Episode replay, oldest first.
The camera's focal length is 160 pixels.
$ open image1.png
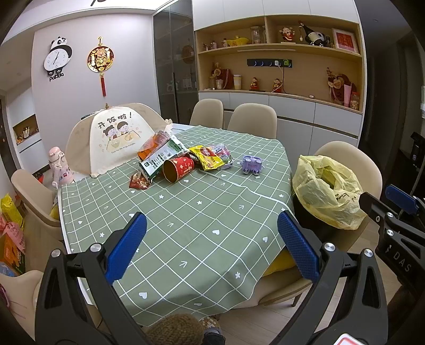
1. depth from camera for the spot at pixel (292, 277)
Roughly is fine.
452 mm
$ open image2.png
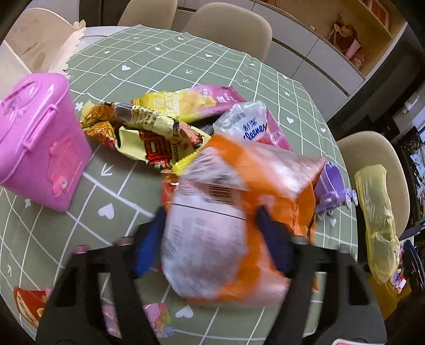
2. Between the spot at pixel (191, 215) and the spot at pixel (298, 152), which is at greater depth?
The spot at pixel (298, 152)
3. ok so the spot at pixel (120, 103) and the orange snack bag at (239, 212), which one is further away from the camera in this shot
The spot at pixel (120, 103)
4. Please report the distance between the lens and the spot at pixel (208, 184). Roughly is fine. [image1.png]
482 mm
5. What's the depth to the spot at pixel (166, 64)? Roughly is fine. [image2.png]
229 mm
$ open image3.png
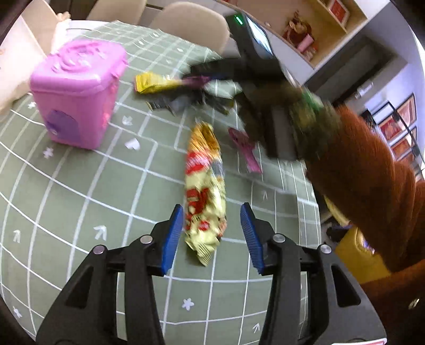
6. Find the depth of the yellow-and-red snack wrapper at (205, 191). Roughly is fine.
162 mm
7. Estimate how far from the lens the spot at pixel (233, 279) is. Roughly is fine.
151 mm
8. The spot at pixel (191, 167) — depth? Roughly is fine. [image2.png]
106 mm
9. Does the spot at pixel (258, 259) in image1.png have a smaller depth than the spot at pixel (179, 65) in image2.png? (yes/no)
No
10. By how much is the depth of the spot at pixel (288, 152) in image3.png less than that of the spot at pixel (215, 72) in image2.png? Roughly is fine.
74 mm
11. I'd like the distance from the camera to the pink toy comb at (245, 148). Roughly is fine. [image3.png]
232 mm
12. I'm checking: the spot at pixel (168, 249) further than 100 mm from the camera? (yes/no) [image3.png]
No
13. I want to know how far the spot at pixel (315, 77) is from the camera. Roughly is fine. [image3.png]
2118 mm
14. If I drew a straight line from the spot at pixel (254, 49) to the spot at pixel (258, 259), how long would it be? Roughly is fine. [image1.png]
1682 mm
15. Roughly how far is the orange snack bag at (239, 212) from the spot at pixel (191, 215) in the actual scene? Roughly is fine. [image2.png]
28 mm
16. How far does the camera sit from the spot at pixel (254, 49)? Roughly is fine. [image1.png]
1234 mm
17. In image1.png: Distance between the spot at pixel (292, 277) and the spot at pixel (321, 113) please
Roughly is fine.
1165 mm
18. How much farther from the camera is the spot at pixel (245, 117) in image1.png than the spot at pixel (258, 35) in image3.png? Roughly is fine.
1056 mm
